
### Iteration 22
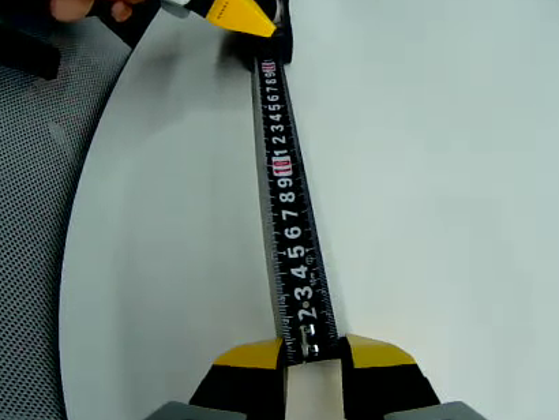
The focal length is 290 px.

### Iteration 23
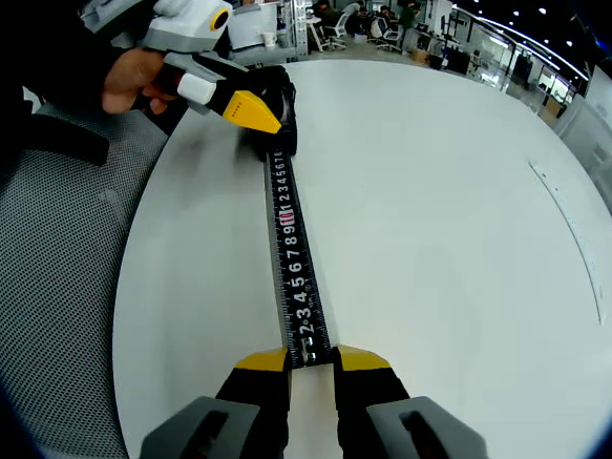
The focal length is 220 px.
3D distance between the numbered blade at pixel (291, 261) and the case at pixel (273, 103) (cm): 14
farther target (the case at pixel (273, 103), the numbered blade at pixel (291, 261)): case
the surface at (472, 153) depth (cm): 22
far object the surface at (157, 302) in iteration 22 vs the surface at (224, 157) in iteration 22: surface at (224, 157) in iteration 22
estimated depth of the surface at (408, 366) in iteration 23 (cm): 11
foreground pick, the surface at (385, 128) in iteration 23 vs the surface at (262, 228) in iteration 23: surface at (262, 228) in iteration 23
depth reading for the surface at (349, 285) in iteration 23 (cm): 14
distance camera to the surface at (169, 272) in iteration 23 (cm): 16
